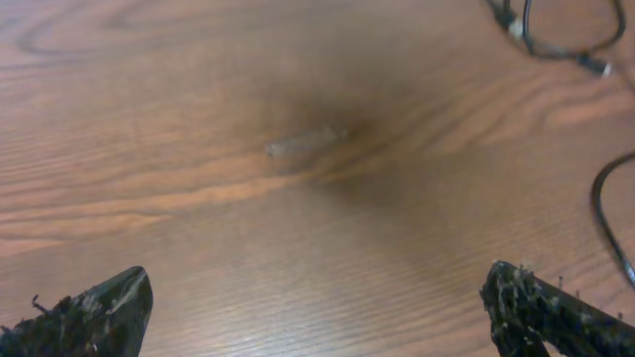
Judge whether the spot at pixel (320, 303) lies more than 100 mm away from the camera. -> Yep.
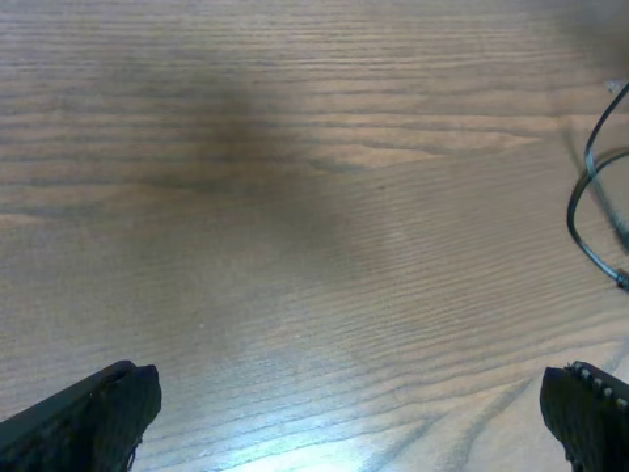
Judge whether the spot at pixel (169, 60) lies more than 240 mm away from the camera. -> Yep.
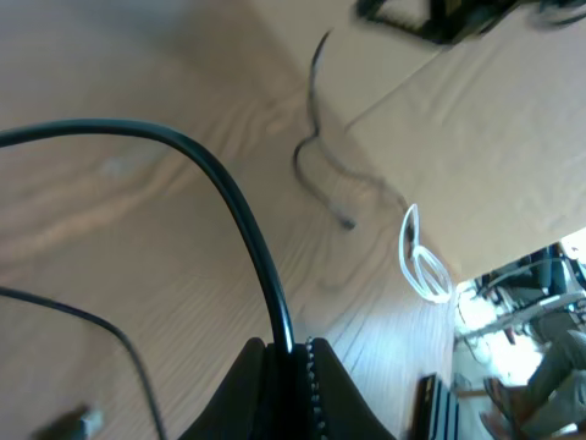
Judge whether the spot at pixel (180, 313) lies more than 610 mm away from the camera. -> Nope.
